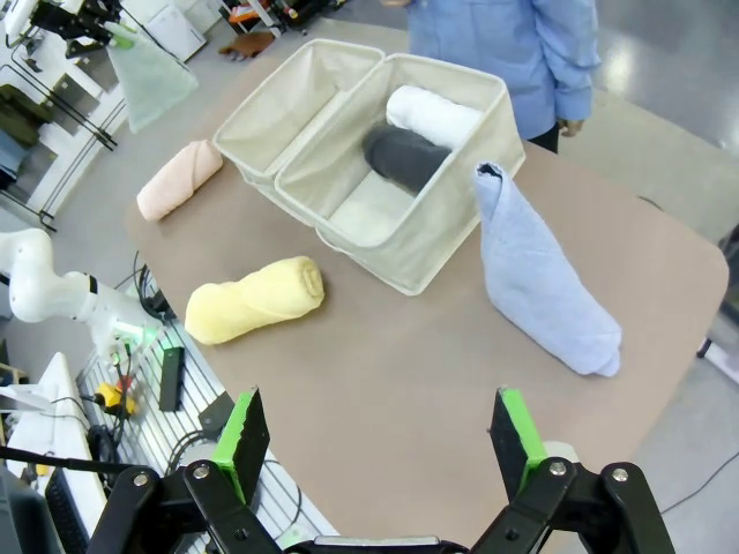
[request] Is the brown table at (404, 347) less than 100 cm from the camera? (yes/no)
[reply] Yes.
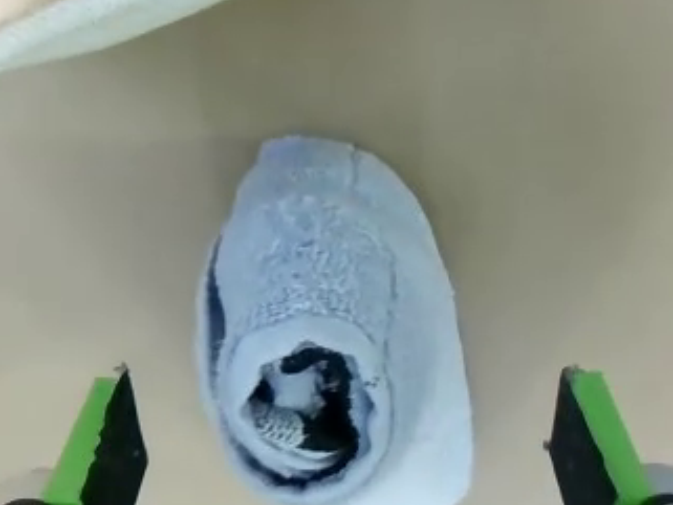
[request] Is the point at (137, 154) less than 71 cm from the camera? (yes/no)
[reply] Yes.
